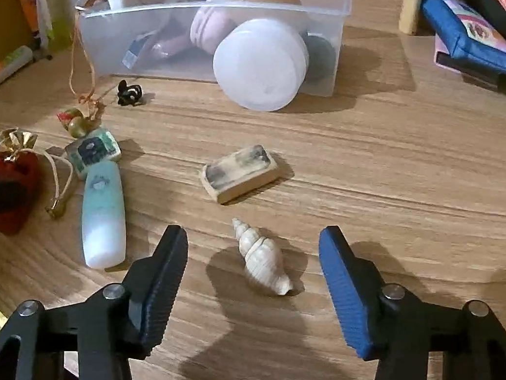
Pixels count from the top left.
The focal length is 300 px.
Need to know how long the pale wooden block is before moving on. Report lengths in cm. Leave out the unit.
4.2
Which of these two is further from the camera: the white round jar, the mint-green tube?
white round jar
Which one's nearer, the wood-grain counter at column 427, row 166 or the small spiral seashell?
small spiral seashell
